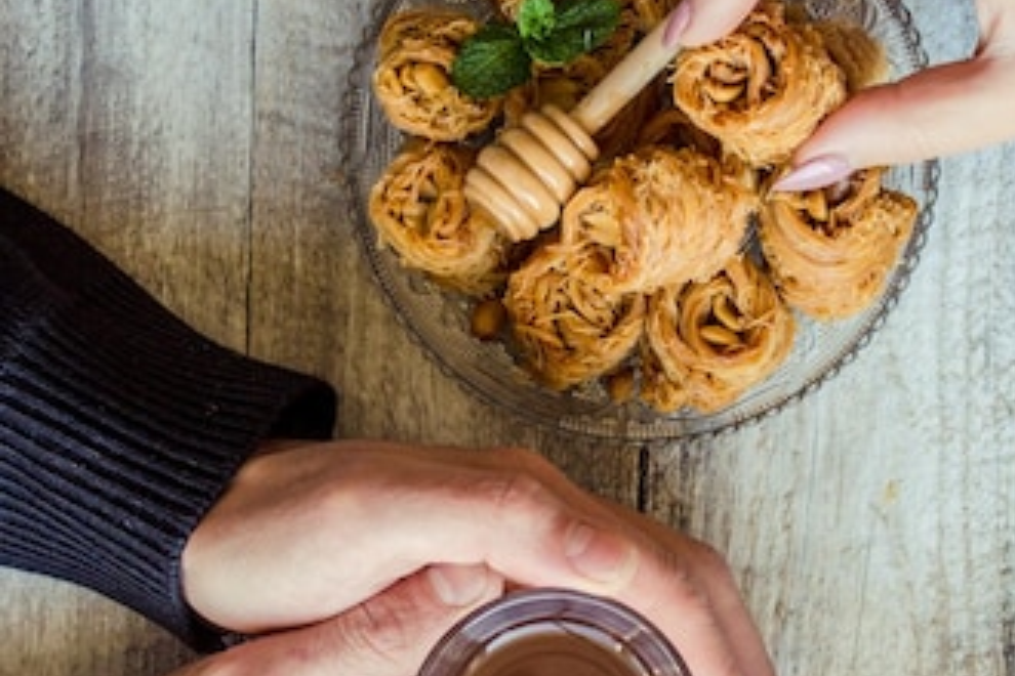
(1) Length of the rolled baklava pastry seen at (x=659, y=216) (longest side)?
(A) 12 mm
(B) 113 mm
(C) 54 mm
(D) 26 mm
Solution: C
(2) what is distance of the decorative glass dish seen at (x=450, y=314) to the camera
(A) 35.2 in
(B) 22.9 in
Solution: A
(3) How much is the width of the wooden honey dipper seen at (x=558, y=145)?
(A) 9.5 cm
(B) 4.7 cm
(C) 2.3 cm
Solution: C
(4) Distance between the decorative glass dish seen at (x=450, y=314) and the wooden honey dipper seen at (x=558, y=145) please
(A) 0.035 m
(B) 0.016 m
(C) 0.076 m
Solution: C
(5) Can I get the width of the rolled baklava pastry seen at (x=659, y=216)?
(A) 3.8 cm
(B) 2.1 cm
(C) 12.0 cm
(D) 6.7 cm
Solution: A
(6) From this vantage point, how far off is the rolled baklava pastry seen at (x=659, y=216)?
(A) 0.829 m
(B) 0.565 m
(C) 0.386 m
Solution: A
